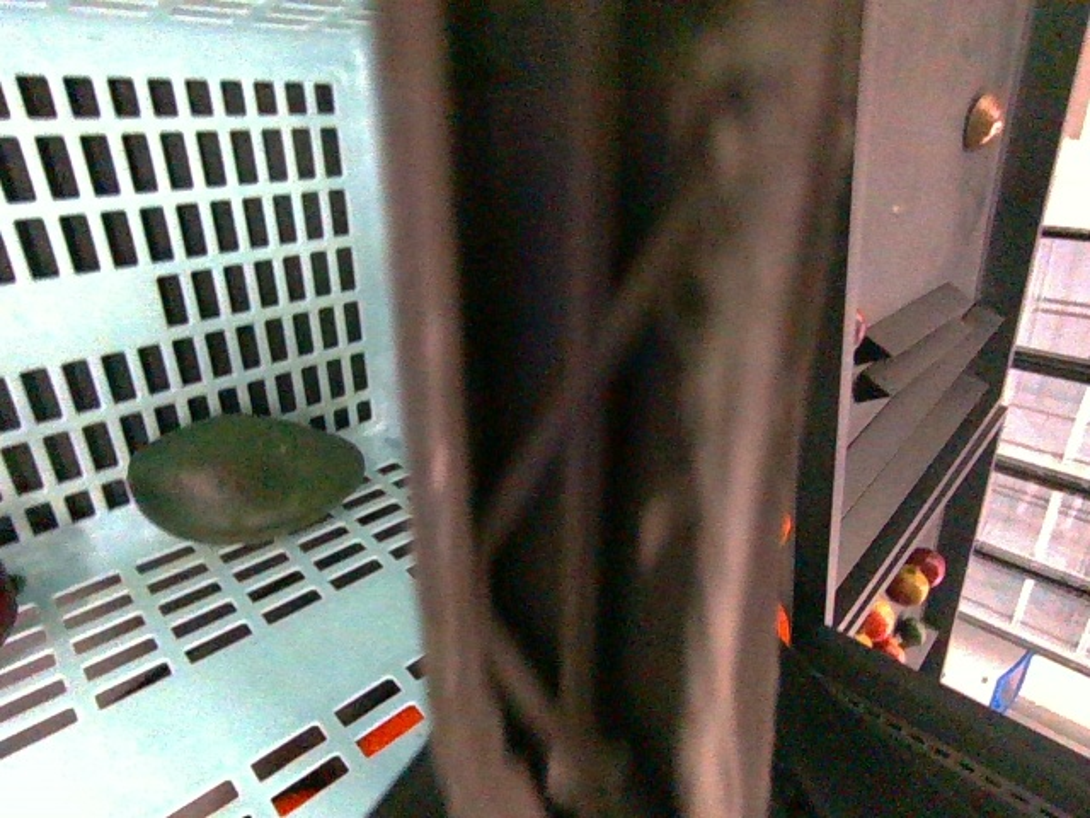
| the dark green avocado seen at [247, 483] aperture needed | 0.056 metres. |
| the dark green avocado seen at [247, 483] tip-to-tip length | 0.099 metres. |
| the dark green avocado seen at [247, 483] depth value | 0.283 metres. |
